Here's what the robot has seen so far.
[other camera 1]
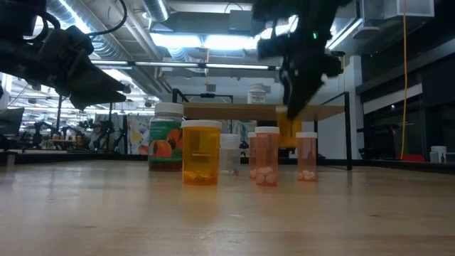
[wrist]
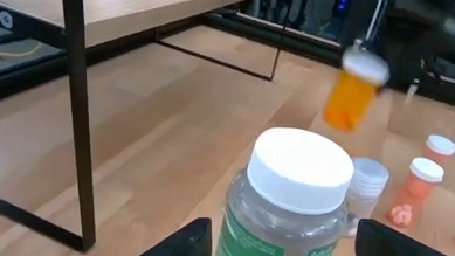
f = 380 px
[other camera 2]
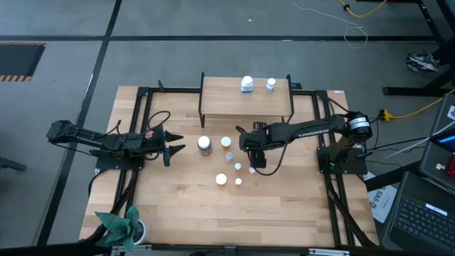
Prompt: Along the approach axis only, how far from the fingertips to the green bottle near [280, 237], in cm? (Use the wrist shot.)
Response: 6.2

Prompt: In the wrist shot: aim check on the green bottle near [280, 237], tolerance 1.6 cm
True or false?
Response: false

